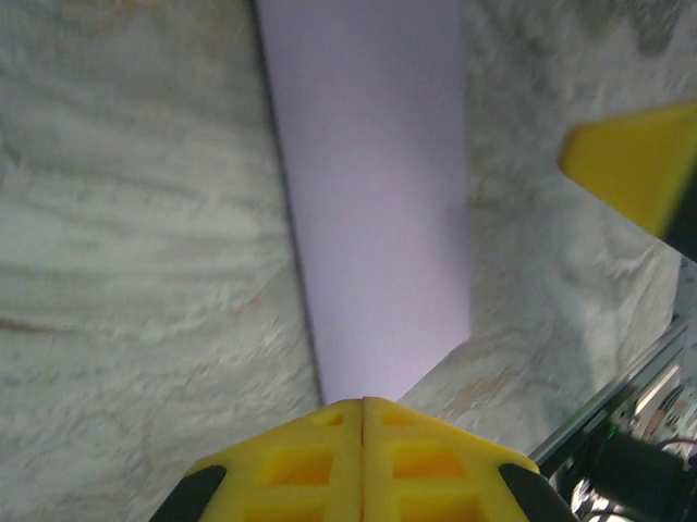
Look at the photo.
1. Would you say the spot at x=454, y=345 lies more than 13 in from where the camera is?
No.
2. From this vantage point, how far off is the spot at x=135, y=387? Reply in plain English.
From where the picture was taken, the spot at x=135, y=387 is about 4.8 in away.
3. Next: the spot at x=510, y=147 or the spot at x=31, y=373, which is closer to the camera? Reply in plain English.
Weighing the spot at x=510, y=147 against the spot at x=31, y=373 for camera distance, the nearer is the spot at x=31, y=373.
